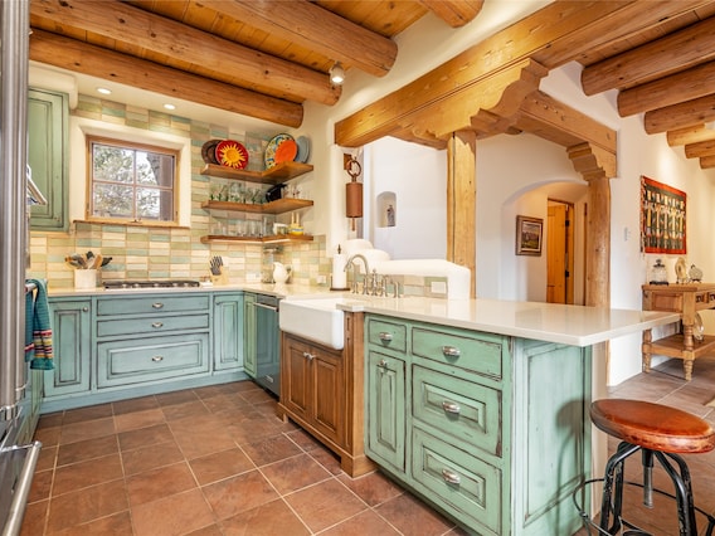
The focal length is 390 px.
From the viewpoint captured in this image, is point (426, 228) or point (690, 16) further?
point (426, 228)

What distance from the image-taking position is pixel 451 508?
157 cm

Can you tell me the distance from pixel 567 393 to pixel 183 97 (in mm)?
3433

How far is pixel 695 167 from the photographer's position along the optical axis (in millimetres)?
5363

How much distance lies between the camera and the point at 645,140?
4.14 meters

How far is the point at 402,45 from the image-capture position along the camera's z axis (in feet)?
9.09

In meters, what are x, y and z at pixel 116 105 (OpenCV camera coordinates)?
(-2.17, -1.46, 3.41)

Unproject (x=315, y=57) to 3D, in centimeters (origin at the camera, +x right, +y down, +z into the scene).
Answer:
(-34, -168, 309)

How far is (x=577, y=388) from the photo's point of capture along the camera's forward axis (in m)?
1.58

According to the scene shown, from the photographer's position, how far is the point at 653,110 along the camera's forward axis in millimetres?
3873

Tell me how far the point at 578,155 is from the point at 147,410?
160 inches

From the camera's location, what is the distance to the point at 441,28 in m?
2.47

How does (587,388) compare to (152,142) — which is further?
(152,142)

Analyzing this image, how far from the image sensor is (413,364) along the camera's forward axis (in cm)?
172

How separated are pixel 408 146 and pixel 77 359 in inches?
154

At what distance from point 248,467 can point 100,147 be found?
122 inches

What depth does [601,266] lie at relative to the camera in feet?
11.7

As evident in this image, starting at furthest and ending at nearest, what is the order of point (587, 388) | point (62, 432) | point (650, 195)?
point (650, 195), point (62, 432), point (587, 388)

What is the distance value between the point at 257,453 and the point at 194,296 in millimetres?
1550

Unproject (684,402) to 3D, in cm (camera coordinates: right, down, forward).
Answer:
(257, 106, 315)

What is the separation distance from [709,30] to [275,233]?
11.8 feet

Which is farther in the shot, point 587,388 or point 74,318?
point 74,318

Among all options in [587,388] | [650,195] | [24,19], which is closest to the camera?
[24,19]
